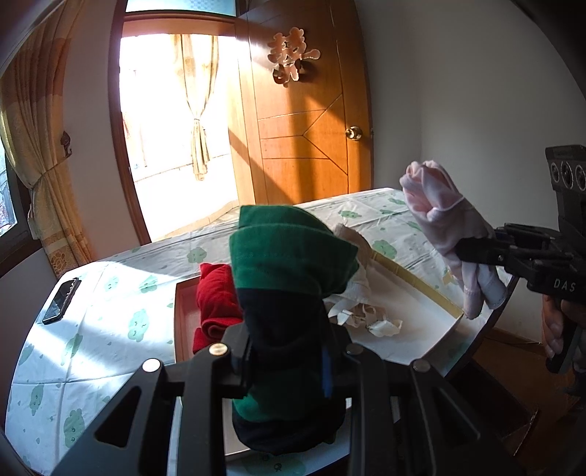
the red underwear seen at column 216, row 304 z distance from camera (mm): 237
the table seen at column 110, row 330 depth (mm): 258
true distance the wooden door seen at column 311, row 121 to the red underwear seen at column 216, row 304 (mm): 1025
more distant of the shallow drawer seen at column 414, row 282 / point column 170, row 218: point column 170, row 218
